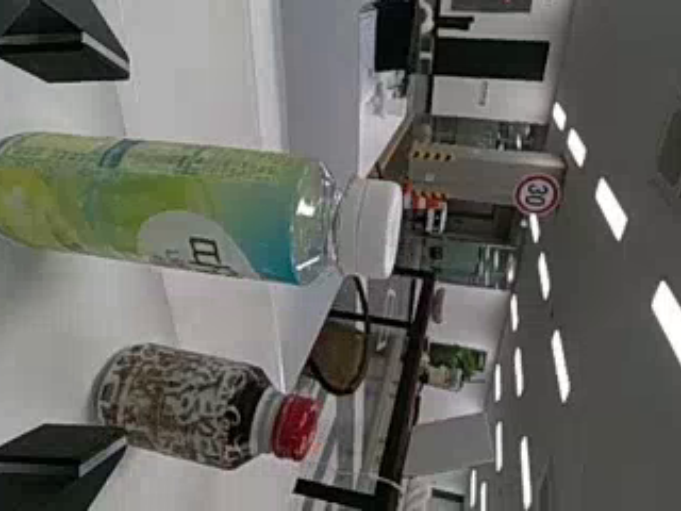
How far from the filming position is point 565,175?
7.109 m

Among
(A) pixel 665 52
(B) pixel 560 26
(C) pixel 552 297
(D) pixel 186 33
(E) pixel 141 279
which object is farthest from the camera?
(B) pixel 560 26

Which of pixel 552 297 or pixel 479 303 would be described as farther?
pixel 479 303

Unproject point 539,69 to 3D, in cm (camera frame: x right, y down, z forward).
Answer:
(378.2, -354.5, 858.0)

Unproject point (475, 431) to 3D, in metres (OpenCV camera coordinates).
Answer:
(0.392, 0.509, 1.320)

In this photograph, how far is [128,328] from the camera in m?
0.310

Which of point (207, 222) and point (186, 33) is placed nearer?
point (207, 222)

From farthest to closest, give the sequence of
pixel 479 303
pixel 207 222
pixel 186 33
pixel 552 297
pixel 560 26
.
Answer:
pixel 479 303 → pixel 560 26 → pixel 552 297 → pixel 186 33 → pixel 207 222

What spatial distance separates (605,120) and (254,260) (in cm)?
660.1

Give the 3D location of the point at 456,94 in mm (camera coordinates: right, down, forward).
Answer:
(2355, -3264, 9242)

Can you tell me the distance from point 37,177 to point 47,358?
0.107 m

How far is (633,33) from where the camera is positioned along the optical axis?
5088mm

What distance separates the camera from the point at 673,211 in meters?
3.666

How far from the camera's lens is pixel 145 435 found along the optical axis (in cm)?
27.4

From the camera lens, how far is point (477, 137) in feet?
31.261

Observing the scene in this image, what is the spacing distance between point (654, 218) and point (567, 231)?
2.771 m

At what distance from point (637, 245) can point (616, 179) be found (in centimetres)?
109.6

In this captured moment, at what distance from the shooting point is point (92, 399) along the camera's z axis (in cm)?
28.5

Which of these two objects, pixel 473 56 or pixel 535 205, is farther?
pixel 473 56

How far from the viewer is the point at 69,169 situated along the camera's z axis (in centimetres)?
19.3

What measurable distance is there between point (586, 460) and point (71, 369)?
18.715 ft

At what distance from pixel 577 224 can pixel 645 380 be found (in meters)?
2.945

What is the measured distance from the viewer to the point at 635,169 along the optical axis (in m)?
4.540
